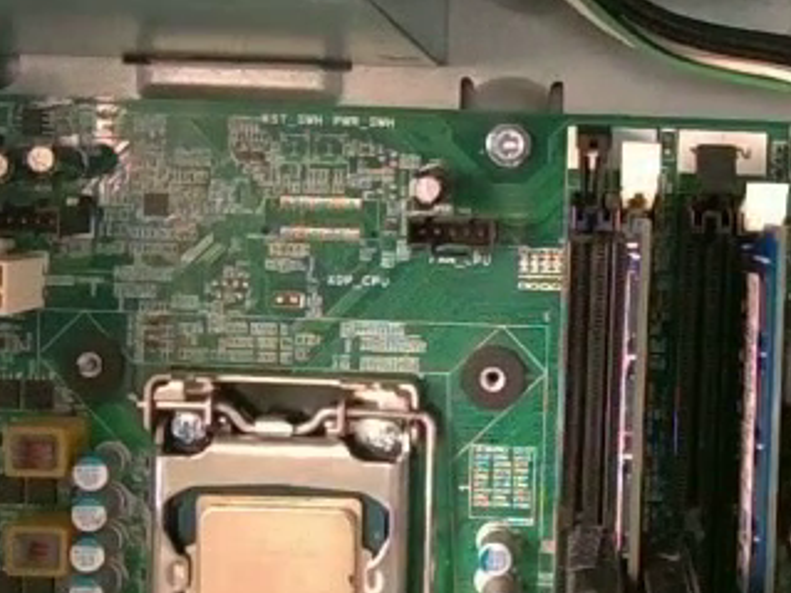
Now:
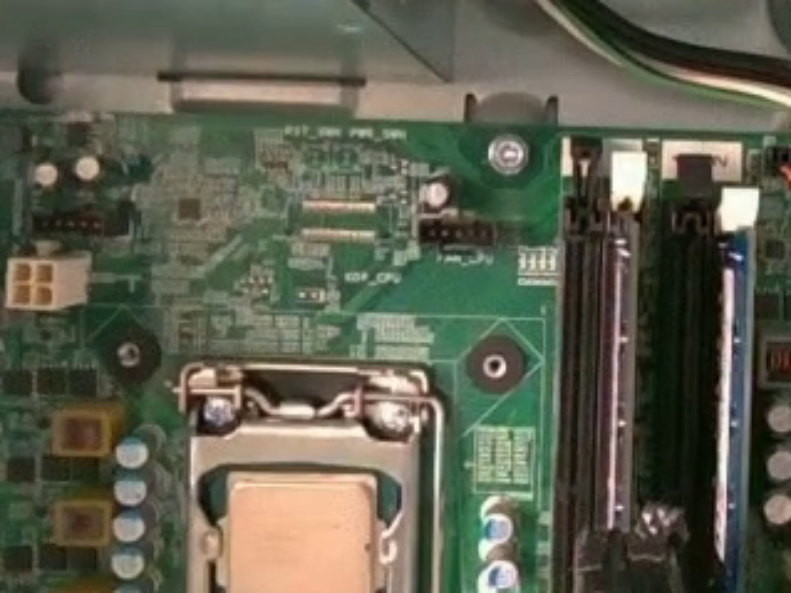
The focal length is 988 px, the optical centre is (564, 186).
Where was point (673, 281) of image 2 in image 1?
[690, 286]
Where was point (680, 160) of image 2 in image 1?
[699, 151]
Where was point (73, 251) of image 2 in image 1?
[27, 251]
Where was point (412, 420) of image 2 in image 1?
[401, 438]
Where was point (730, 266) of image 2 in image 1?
[755, 270]
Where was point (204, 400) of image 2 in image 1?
[172, 415]
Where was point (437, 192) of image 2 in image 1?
[428, 186]
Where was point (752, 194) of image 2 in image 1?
[780, 190]
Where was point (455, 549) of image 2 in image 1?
[447, 580]
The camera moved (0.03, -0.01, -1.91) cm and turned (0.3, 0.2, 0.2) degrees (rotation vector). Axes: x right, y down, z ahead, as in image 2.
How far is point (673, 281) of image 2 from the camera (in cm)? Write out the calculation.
In image 1: (690, 286)
Lens distortion: small
Corrected for the turn = (690, 286) rotated by (-0.3, -0.2, -0.2) degrees = (687, 291)
Shift in x = 687 − 673 = 14 px
Pixels from centre = 687 − 564 = 123 px
Depth = (focal length × move right − pixels from centre × move ahead) / shift = (988 × 0.03 − 123 × (-1.91)) / 14 = (29.64 − (-234.93)) / 14 = 264.57 / 14 = 18.9 cm
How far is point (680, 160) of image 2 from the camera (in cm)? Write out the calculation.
In image 1: (699, 151)
Lens distortion: small
Corrected for the turn = (699, 151) rotated by (-0.3, -0.2, -0.2) degrees = (695, 156)
Shift in x = 695 − 680 = 15 px
Pixels from centre = 695 − 564 = 131 px
Depth = (focal length × move right − pixels from centre × move ahead) / shift = (988 × 0.03 − 131 × (-1.91)) / 15 = (29.64 − (-250.21)) / 15 = 279.85 / 15 = 18.7 cm
